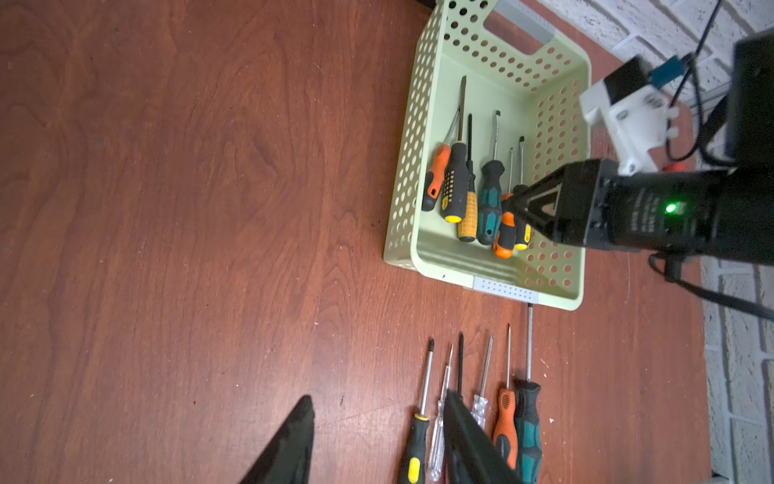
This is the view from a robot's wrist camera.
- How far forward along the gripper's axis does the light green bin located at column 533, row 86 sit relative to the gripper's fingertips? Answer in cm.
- 37.4 cm
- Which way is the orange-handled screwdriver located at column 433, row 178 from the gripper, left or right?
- right
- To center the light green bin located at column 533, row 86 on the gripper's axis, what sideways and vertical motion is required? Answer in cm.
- right 21.4 cm, up 10.3 cm
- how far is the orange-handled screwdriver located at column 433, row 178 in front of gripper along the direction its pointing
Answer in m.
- 0.244 m
